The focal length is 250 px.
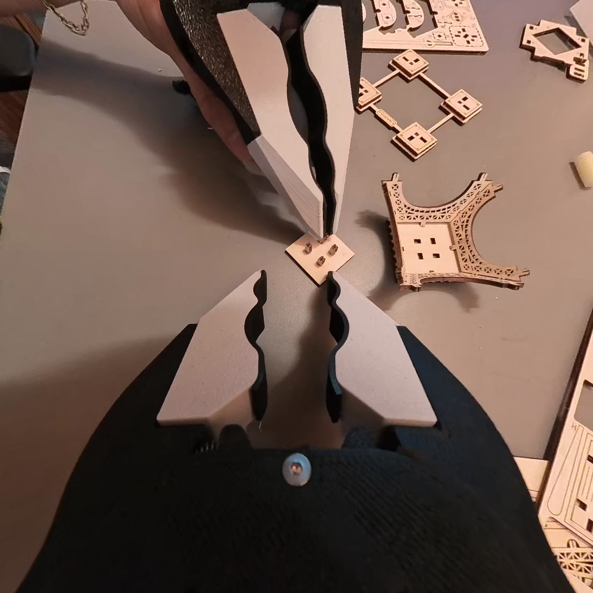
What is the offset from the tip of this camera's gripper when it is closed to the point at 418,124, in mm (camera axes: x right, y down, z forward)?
(93, -117, 38)

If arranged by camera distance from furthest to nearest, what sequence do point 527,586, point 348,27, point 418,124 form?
point 418,124, point 348,27, point 527,586

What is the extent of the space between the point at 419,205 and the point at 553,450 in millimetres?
164

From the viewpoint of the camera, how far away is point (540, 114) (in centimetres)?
20.9

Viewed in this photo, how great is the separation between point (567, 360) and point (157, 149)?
301 millimetres

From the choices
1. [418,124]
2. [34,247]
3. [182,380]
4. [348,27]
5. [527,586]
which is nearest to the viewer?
[527,586]

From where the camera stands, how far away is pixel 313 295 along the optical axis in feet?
0.51

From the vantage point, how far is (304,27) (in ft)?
0.35

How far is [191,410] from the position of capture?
0.211 ft

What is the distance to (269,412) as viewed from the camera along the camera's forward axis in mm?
134

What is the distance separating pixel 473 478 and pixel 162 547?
0.06m

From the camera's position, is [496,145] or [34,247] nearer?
[34,247]

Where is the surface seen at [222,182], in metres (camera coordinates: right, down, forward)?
(-0.051, -0.079, 0.173)

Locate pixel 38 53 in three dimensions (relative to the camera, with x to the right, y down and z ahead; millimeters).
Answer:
(-201, -190, 194)

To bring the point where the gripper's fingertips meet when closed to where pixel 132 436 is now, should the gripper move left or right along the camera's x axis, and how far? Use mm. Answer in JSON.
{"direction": "left", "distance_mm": 39}

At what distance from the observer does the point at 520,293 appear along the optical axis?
0.16m

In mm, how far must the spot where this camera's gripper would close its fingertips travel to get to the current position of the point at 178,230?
82

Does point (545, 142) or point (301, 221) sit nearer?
point (301, 221)

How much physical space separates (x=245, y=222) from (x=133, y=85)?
0.485 ft

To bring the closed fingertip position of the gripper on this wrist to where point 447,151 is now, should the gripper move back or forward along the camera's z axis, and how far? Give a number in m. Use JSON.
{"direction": "forward", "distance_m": 0.040}

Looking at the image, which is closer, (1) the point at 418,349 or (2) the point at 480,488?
(2) the point at 480,488

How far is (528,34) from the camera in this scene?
0.23 metres

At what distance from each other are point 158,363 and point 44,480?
111 mm

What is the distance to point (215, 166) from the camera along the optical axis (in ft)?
0.58

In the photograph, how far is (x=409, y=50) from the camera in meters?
0.21

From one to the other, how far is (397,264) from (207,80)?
12.7 centimetres

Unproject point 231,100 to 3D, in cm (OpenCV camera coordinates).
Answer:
(-2.6, -8.0, 10.1)
